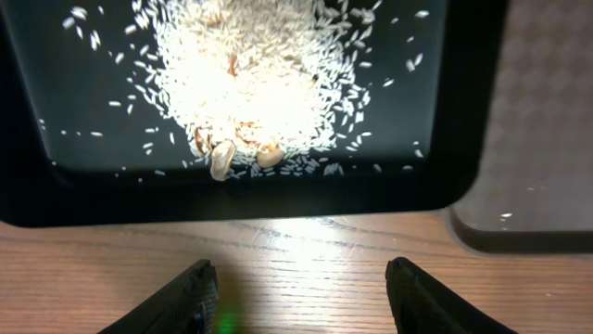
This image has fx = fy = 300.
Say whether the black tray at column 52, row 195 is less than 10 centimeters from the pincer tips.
no
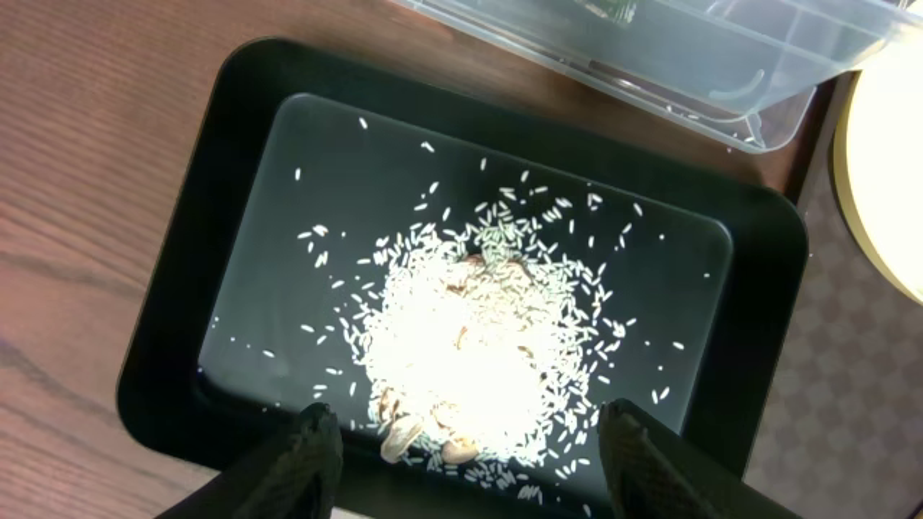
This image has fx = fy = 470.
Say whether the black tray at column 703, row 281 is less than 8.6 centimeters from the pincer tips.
no
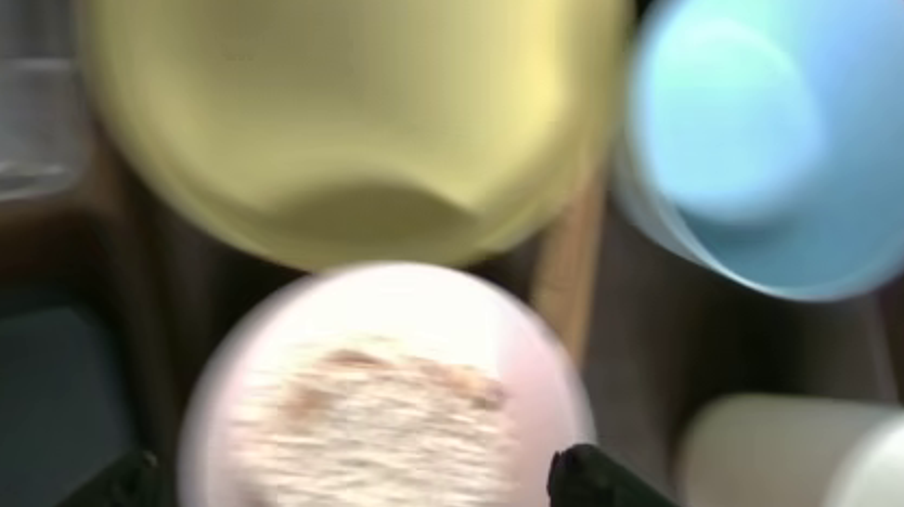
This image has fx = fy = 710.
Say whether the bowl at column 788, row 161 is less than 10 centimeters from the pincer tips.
no
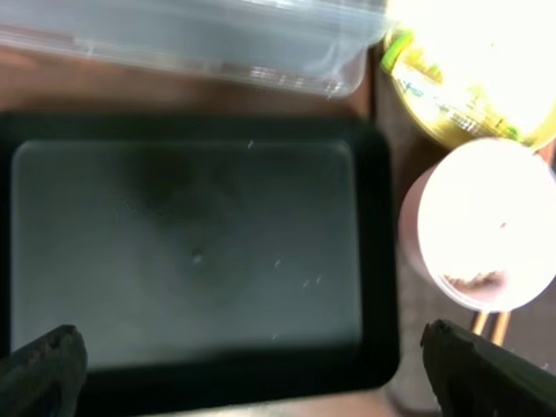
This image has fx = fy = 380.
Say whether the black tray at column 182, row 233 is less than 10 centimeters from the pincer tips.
no
